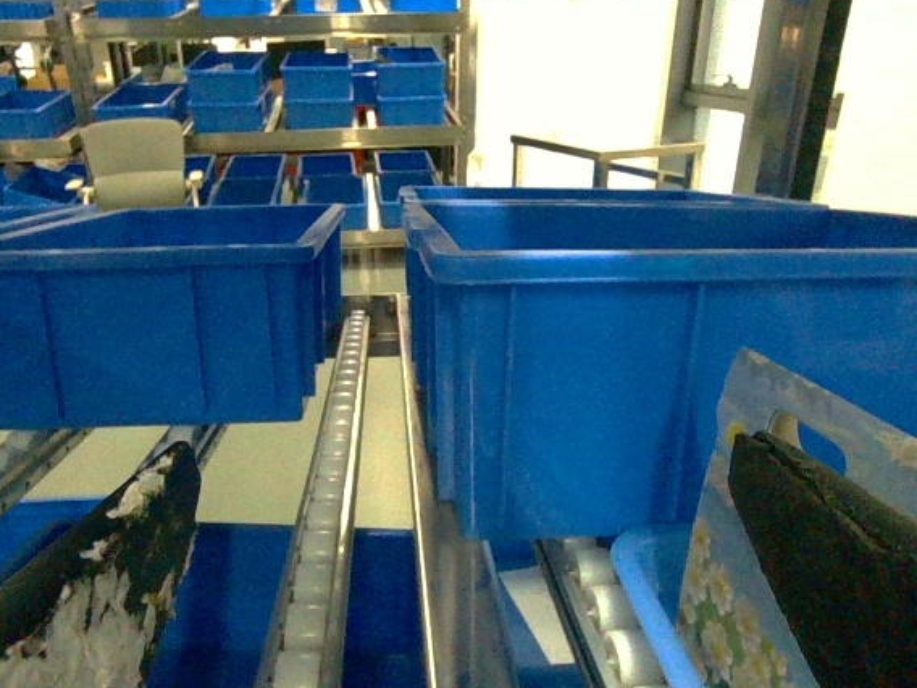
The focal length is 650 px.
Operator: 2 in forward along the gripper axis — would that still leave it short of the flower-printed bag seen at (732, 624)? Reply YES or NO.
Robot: YES
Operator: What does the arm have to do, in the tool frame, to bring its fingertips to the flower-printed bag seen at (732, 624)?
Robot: Shift 12.8 cm right, 18.5 cm down and 9.4 cm forward.
